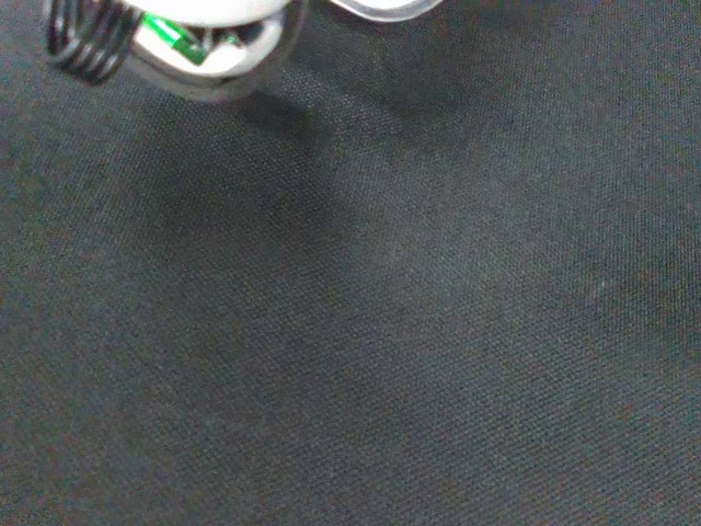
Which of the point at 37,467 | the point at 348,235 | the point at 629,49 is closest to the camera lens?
the point at 37,467

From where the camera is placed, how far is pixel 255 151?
0.414 ft

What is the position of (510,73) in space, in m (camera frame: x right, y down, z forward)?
(0.033, -0.040, 0.143)

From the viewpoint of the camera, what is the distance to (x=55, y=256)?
0.369 feet

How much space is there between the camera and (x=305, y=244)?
0.392 ft

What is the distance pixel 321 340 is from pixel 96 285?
38 millimetres

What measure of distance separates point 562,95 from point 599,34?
0.070 ft

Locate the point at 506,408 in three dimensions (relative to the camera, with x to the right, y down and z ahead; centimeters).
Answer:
(2.5, 2.4, 11.2)

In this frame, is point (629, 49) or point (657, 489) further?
point (629, 49)

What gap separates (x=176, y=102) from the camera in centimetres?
12.8

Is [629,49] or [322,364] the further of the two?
[629,49]

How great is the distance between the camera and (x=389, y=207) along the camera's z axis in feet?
0.410

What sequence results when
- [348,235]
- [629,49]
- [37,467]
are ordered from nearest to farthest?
[37,467], [348,235], [629,49]

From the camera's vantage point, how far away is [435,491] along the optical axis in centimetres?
10.5

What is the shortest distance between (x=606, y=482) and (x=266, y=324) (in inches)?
2.40

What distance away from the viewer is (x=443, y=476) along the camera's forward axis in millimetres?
106

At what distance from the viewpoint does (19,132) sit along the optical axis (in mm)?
121

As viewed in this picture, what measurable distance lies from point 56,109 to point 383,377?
0.254 feet

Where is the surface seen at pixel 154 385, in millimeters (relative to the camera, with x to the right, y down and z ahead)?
(-31, 19, 106)

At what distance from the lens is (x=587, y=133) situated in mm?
139

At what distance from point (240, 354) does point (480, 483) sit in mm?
43

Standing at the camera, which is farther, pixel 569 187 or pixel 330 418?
pixel 569 187

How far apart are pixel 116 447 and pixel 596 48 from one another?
0.414 feet
